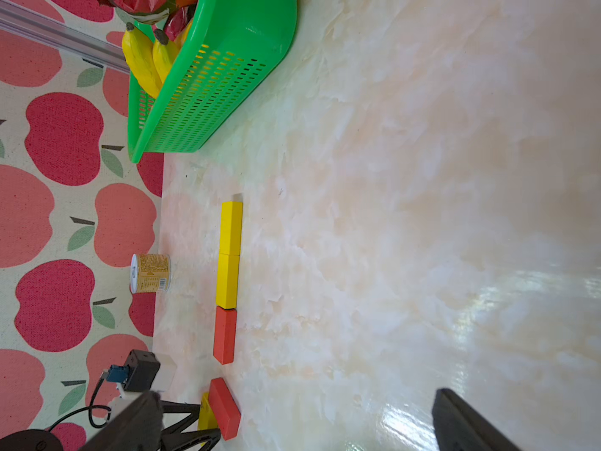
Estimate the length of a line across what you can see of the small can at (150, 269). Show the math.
Real size ~ 7.3 cm
Endpoints: (150, 254), (150, 292)
Size in pixels = 292 - 254 = 38 px
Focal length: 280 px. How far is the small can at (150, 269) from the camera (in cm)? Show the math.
Depth = focal length * real size / size in pixels = 280 * 7.3 / 38 = 53.8 cm
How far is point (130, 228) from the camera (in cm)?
71.8
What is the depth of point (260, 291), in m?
0.305
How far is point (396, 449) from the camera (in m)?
0.172
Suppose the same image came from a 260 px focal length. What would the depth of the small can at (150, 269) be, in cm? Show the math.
Depth = focal length * real size / size in pixels = 260 * 7.3 / 38 = 49.9 cm
